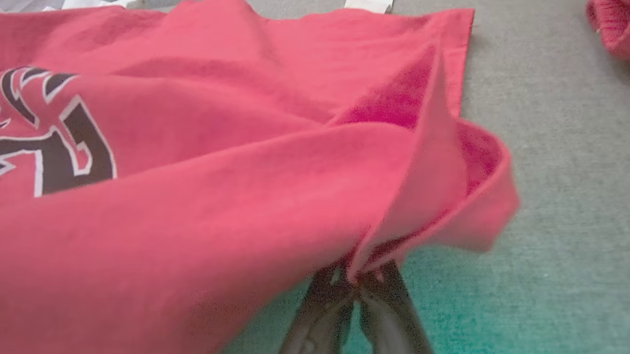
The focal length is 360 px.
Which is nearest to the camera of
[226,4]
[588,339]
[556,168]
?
[588,339]

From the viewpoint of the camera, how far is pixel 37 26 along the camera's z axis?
0.27m

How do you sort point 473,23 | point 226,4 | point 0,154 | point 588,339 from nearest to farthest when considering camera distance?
point 588,339, point 0,154, point 473,23, point 226,4

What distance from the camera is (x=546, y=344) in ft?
0.30

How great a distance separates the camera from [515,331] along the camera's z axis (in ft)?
0.31

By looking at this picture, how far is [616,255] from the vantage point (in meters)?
0.10

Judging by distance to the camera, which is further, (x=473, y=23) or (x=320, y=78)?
(x=473, y=23)

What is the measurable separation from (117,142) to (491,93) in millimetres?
164

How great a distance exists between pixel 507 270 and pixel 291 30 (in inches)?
7.29

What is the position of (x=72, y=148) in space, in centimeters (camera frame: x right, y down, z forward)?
(-10.0, -1.1, 15.9)

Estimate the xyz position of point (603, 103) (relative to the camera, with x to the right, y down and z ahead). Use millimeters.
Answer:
(131, -34, 150)

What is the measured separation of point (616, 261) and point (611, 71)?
113mm

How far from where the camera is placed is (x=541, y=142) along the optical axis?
0.460 feet

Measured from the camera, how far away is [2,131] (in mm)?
179

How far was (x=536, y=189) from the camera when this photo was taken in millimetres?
126

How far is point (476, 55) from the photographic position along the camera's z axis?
7.47 inches

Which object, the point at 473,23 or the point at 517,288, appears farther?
the point at 473,23

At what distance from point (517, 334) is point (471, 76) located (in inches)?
5.06

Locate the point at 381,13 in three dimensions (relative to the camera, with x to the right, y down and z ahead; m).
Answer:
(0.042, -0.102, 0.229)

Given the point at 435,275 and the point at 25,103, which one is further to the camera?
the point at 25,103

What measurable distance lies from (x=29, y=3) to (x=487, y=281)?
7.522 feet

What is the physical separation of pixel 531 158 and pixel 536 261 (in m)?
0.05

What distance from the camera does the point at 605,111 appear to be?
14.7 centimetres
